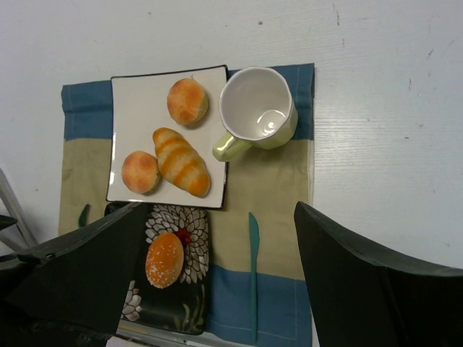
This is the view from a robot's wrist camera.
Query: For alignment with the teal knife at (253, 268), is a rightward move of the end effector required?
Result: yep
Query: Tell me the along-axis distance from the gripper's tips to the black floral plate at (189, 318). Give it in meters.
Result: 0.022 meters
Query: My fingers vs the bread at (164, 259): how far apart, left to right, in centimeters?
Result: left 9.1 centimeters
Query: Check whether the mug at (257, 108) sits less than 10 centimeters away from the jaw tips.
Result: nope
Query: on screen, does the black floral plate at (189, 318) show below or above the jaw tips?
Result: below
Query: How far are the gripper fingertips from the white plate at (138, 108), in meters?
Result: 0.381 meters
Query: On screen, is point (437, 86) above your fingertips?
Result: yep
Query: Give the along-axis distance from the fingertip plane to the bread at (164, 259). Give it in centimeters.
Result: 8.5 centimeters
